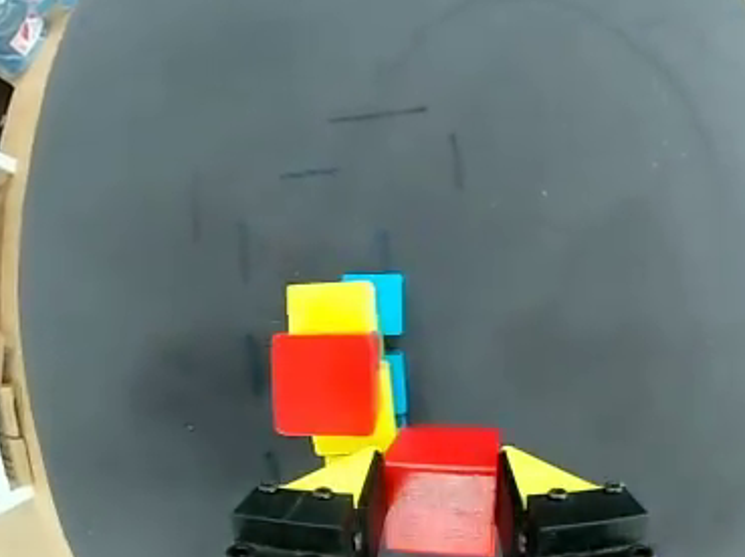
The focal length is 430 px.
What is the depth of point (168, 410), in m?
0.22
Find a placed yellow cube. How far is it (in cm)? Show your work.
Pixel: (322, 307)
Edges: (287, 310), (374, 306)
Apparent size = √((374 − 287)² + (310 − 306)²) = 87 px
Physical size ≈ 3.2 cm
Distance from the camera = focal length × physical size ÷ apparent size = 430 × 3.2 ÷ 87 = 15.8 cm
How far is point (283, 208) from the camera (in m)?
0.23
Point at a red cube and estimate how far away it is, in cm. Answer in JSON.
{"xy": [322, 374], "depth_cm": 11.6}
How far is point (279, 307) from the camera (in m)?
0.23
